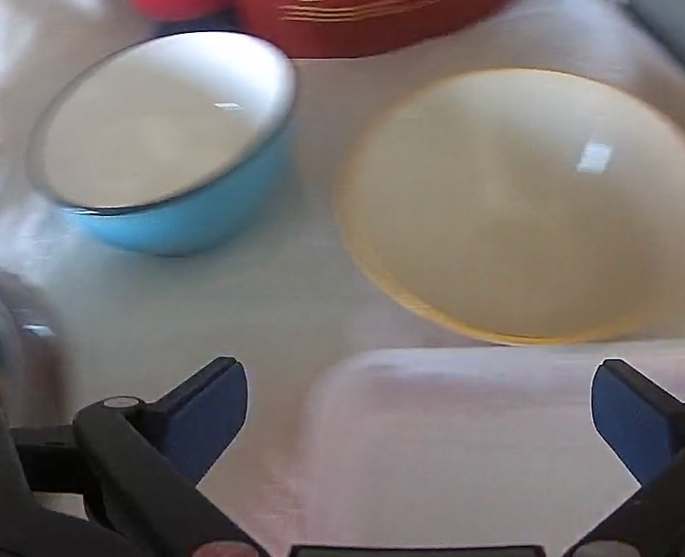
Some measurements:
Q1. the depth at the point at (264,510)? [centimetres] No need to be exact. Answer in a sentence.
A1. Seen from the camera, the point at (264,510) lies at a depth of 25 cm.

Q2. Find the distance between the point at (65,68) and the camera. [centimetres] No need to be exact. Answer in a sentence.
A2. The point at (65,68) is at a depth of 43 cm.

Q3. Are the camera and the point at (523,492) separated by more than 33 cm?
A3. no

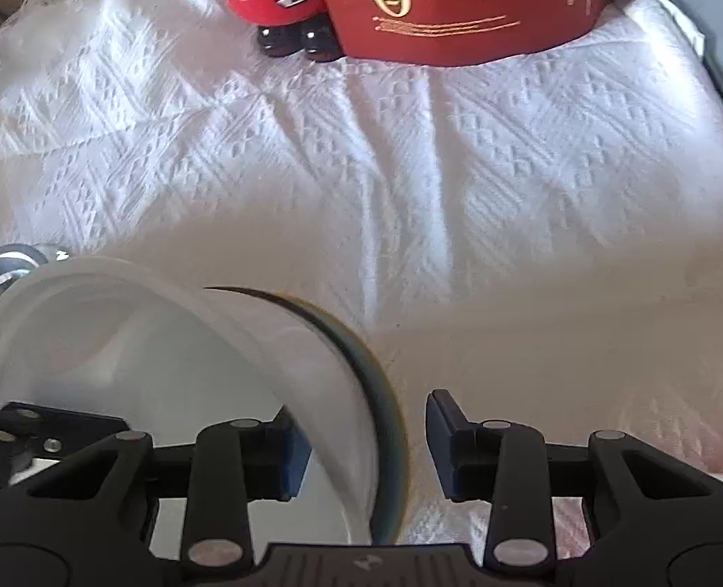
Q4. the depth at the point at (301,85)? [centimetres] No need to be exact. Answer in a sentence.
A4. Seen from the camera, the point at (301,85) lies at a depth of 36 cm.

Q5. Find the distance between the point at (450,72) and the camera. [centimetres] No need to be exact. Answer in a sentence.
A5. The point at (450,72) is at a depth of 34 cm.

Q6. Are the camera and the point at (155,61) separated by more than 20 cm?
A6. yes

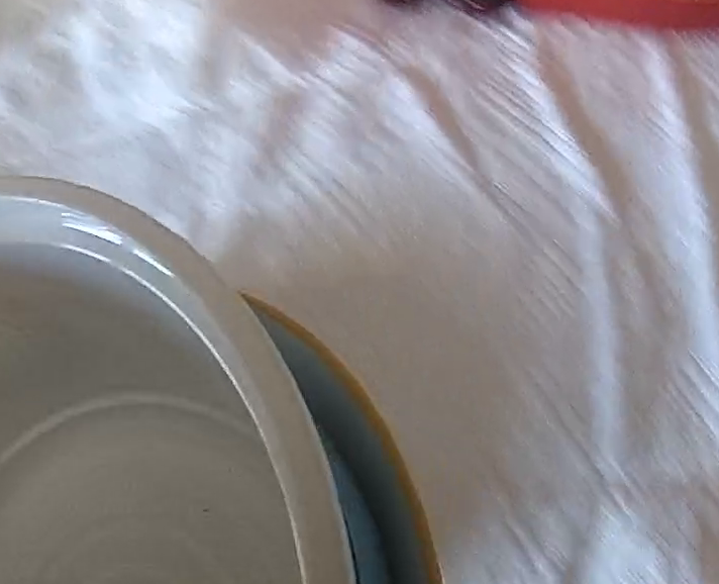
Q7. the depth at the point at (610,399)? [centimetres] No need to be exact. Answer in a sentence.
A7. Seen from the camera, the point at (610,399) lies at a depth of 25 cm.

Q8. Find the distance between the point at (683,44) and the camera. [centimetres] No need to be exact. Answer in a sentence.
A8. The point at (683,44) is at a depth of 30 cm.

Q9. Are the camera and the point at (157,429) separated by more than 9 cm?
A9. yes

